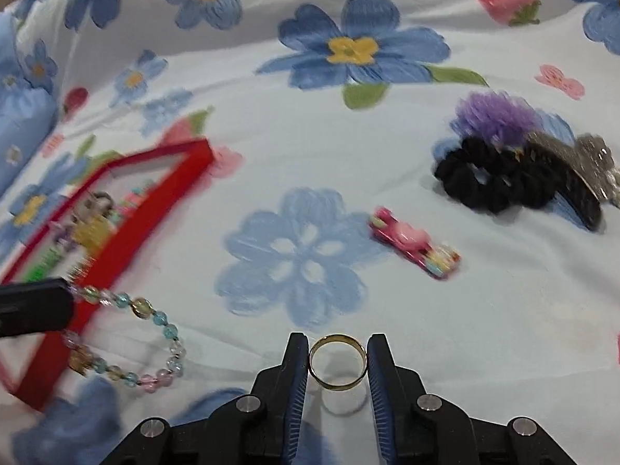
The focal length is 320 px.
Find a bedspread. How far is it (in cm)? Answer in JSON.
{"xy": [323, 42], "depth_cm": 41.7}
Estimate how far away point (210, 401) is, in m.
0.133
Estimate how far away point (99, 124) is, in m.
0.458
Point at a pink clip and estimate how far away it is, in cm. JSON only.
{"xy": [439, 261], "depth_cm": 16.9}
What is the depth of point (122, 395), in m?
0.136
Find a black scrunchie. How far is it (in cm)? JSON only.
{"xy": [523, 180], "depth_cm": 17.1}
